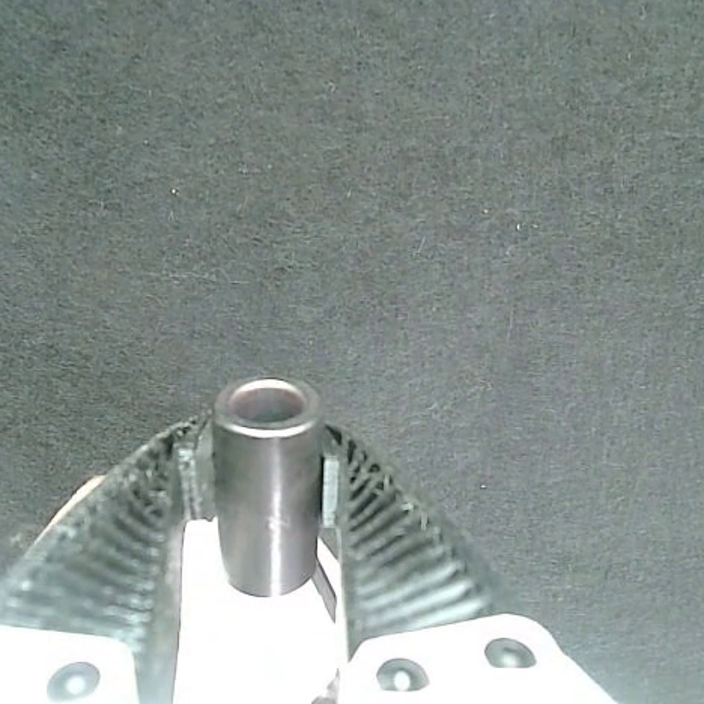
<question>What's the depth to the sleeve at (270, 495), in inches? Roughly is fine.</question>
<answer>Its depth is about 5 inches.</answer>
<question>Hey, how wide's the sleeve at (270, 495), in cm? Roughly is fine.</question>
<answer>2 centimetres or so.</answer>
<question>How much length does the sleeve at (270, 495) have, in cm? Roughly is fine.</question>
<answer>I'd say 4 centimetres.</answer>
